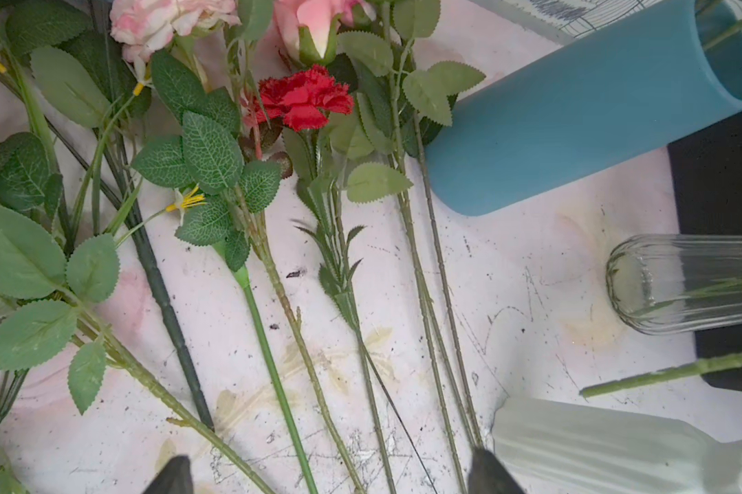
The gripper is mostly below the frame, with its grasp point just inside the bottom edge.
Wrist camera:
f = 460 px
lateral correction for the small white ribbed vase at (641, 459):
Right
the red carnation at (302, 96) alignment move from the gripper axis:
Left: 19 millimeters; up: 17 millimeters
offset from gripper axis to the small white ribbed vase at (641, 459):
Right: 198 millimeters; down: 174 millimeters
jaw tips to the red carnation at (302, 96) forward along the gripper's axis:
244 millimeters
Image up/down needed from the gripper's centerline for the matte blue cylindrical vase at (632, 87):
Up
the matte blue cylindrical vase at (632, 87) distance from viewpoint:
268 millimeters
